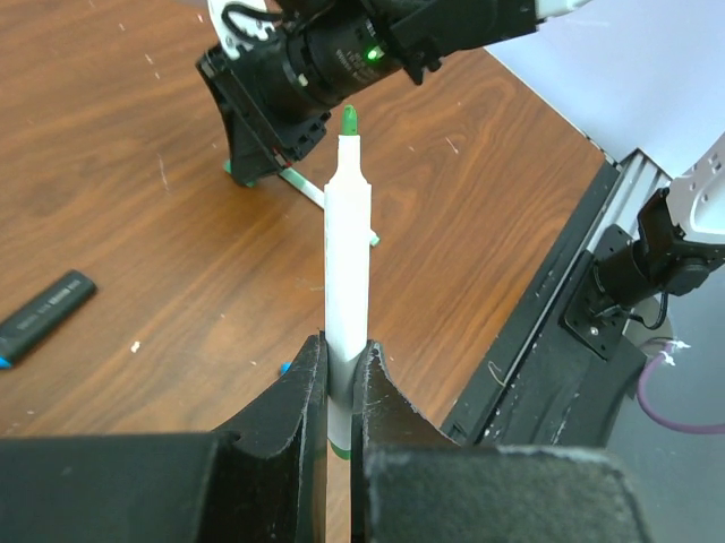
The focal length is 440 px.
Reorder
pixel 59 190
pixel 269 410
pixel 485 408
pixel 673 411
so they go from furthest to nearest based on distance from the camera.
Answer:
pixel 673 411 > pixel 485 408 > pixel 59 190 > pixel 269 410

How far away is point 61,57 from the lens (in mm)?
411

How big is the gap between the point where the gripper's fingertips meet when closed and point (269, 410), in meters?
0.062

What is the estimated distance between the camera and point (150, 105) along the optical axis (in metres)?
0.422

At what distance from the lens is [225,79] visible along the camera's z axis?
311mm

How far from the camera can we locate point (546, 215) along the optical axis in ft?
1.837

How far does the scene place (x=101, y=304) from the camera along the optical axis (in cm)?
33.2

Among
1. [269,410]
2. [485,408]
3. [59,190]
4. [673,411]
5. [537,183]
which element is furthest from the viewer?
[537,183]

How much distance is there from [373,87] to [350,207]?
0.483 meters

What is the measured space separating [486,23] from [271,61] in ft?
0.486

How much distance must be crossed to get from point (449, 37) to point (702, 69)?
0.552 m

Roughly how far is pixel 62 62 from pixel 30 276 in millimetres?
221

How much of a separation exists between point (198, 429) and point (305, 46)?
273 millimetres

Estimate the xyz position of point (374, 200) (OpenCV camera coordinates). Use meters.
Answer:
(0.005, -0.079, 0.470)

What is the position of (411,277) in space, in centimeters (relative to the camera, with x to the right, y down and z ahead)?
(4.2, 0.3, 44.5)

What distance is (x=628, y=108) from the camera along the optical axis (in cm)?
66.9

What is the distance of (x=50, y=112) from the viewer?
383mm

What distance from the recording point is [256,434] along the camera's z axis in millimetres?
75

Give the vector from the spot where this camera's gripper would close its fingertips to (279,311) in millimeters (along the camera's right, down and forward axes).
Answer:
(-70, 7, 232)

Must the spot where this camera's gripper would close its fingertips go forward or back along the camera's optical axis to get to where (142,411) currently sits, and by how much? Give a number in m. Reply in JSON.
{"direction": "forward", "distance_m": 0.164}

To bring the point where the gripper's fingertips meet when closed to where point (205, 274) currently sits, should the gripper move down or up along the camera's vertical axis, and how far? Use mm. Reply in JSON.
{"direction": "up", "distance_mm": 25}

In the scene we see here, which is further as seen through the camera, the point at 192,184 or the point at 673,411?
the point at 673,411

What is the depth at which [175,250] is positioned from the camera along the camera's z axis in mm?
370

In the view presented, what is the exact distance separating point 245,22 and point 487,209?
1.080 feet

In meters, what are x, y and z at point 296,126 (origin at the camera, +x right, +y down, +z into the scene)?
(-0.057, -0.116, 0.343)

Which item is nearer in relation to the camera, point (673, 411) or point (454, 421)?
point (454, 421)

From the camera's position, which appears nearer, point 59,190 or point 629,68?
point 59,190
